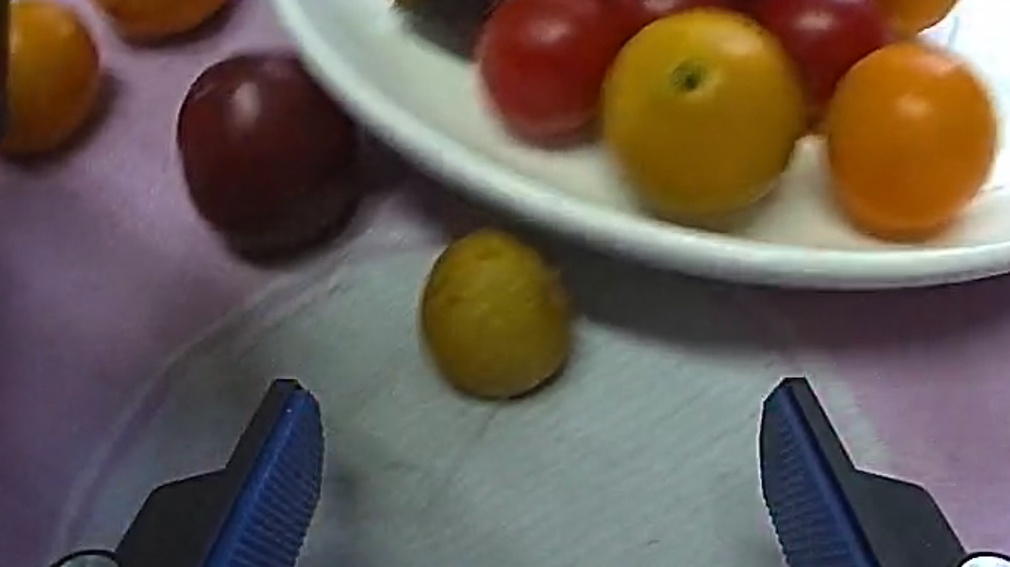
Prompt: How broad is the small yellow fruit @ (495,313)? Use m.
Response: 0.027 meters

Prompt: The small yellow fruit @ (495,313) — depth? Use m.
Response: 0.154 meters

